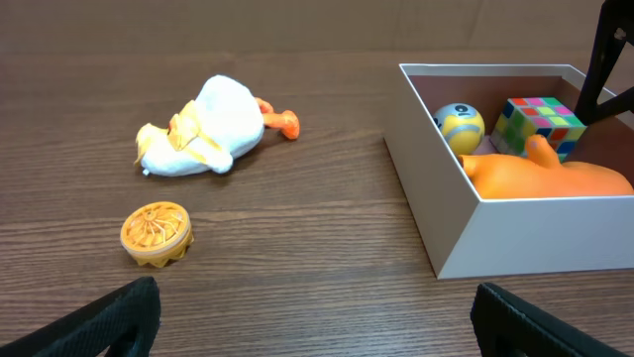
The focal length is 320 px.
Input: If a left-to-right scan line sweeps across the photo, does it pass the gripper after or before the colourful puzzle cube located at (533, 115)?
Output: Before.
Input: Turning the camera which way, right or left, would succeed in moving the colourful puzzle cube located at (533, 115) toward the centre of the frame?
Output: Right.
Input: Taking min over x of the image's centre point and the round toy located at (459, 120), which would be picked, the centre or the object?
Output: The centre.
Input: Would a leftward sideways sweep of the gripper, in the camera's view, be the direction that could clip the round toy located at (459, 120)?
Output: No.
